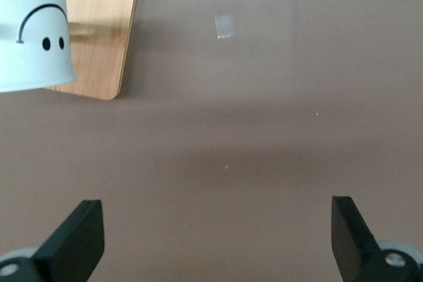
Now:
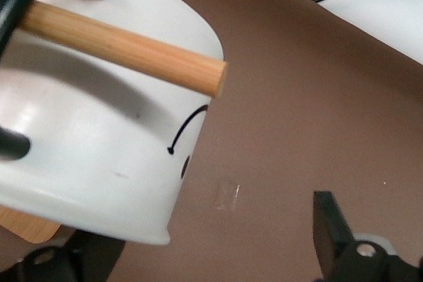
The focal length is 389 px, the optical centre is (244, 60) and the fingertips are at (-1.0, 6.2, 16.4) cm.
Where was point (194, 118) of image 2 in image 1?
[31, 17]
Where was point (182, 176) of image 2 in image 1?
[47, 48]
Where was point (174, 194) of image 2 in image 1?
[46, 60]
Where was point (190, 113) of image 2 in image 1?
[24, 16]
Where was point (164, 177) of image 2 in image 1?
[23, 55]
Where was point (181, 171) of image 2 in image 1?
[42, 47]
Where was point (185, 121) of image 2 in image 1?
[22, 22]
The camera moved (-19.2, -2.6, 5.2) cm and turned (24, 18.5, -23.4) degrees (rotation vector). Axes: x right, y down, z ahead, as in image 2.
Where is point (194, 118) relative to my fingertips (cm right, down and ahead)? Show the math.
Match in image 1: (31, 17)
Lens distortion: small
Without the rotation = (31, 17) rotated by (-24, -18.5, 23.4) degrees = (-158, 55)
Shift in x = -158 - 194 = -352 px
Pixels from centre = -158 - 244 = -402 px
Depth = (focal length * move right - pixels from centre * move ahead) / shift = (389 * (-19.2) - (-402) * 5.2) / (-352) = (-7468.8 - (-2090.4)) / (-352) = -5378.4 / (-352) = 15.3 cm
Right of the camera = (x - centre x) * depth / focal length = (194 - 244) * 15.3 / 389 = -2.0 cm
Down from the camera = (y - centre y) * depth / focal length = (118 - 60) * 15.3 / 389 = 2.3 cm
From the fingertips = (right, down, depth) - fingertips = (-2.0, 2.3, 15.3) - (-1.0, 6.2, 16.4) = (-1.0, -3.9, -1.1) cm
Would the fingertips close on that exact spot? no
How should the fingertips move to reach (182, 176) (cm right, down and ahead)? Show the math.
Match in image 1: (47, 48)
Lens distortion: small
Without the rotation = (47, 48) rotated by (-24, -18.5, 23.4) degrees = (-167, 98)
Shift in x = -167 - 182 = -349 px
Pixels from centre = -167 - 244 = -411 px
Depth = (focal length * move right - pixels from centre * move ahead) / shift = (389 * (-19.2) - (-411) * 5.2) / (-349) = (-7468.8 - (-2137.2)) / (-349) = -5331.6 / (-349) = 15.3 cm
Right of the camera = (x - centre x) * depth / focal length = (182 - 244) * 15.3 / 389 = -2.4 cm
Down from the camera = (y - centre y) * depth / focal length = (176 - 60) * 15.3 / 389 = 4.6 cm
From the fingertips = (right, down, depth) - fingertips = (-2.4, 4.6, 15.3) - (-1.0, 6.2, 16.4) = (-1.4, -1.6, -1.1) cm
Would the fingertips close on that exact spot? maybe
